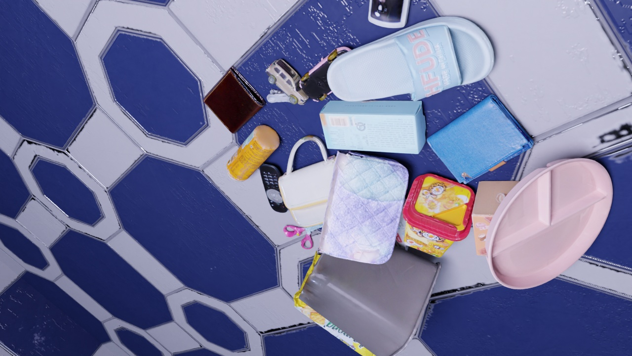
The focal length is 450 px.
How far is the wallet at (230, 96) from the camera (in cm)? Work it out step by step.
Edge pixels: (217, 83), (250, 118)
Physical size parallel to the image plane ≈ 9.7 cm
Size in the image = √((250 − 217)² + (118 − 83)²) = 48 px
Depth = focal length × physical size ÷ size in the image = 450 × 9.7 ÷ 48 = 90.9 cm
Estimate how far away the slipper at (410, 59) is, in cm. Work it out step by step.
Edge pixels: (329, 88), (488, 39)
Physical size parallel to the image plane ≈ 24.5 cm
Size in the image = √((488 − 329)² + (88 − 39)²) = 166 px
Depth = focal length × physical size ÷ size in the image = 450 × 24.5 ÷ 166 = 66.4 cm
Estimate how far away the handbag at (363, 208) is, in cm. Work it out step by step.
Edge pixels: (375, 156), (354, 261)
Physical size parallel to the image plane ≈ 19.4 cm
Size in the image = √((375 − 354)² + (261 − 156)²) = 107 px
Depth = focal length × physical size ÷ size in the image = 450 × 19.4 ÷ 107 = 81.6 cm
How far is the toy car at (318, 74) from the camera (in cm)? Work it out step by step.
Edge pixels: (302, 91), (351, 49)
Physical size parallel to the image plane ≈ 10.8 cm
Size in the image = √((351 − 302)² + (91 − 49)²) = 65 px
Depth = focal length × physical size ÷ size in the image = 450 × 10.8 ÷ 65 = 74.8 cm
